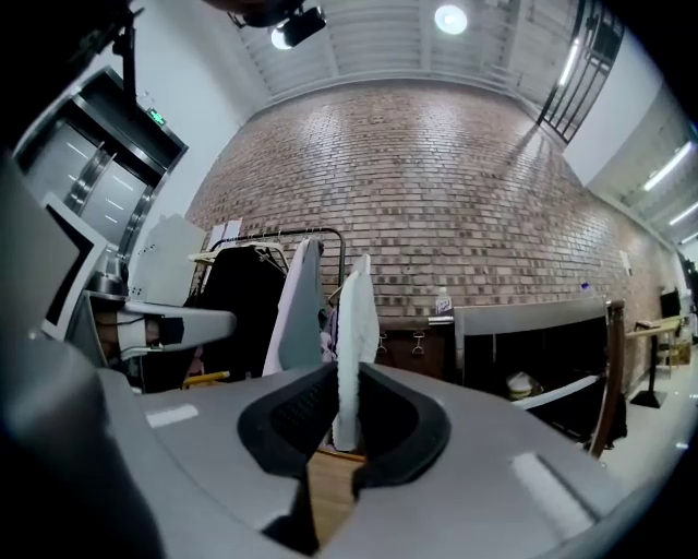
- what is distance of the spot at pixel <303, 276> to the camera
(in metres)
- approx. 0.53 m
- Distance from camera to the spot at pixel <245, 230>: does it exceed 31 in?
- yes
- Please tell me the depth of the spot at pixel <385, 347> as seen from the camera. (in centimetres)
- approx. 44 cm
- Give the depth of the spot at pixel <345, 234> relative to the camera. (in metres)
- approx. 1.07 m
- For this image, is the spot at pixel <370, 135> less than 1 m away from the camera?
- no
